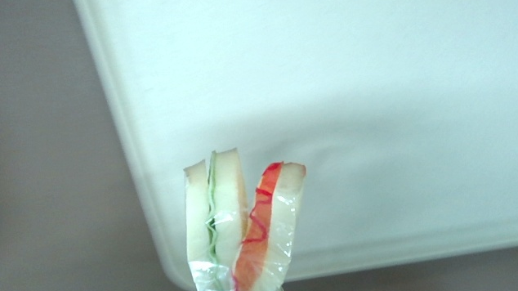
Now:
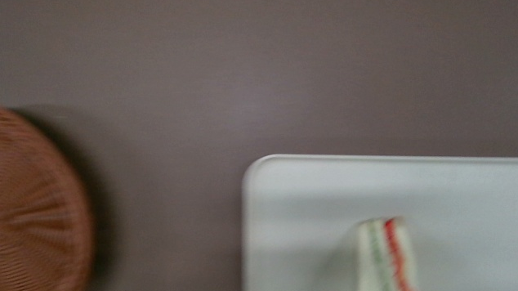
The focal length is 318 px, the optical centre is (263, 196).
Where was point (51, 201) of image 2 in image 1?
out of view
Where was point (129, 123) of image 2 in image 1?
out of view
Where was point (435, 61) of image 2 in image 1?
out of view
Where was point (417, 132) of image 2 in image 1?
out of view
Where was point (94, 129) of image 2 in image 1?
out of view
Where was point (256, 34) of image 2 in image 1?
out of view
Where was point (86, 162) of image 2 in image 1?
out of view
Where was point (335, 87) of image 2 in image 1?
out of view
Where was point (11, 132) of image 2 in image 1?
out of view
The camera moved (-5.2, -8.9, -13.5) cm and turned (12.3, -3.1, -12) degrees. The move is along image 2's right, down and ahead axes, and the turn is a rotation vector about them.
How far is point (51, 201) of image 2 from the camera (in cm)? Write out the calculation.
In image 1: out of view, so can't triangulate
Depth by eye ≈ 38.1 cm
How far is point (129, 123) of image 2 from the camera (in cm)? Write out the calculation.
In image 1: out of view, so can't triangulate
Depth by eye ≈ 36.8 cm
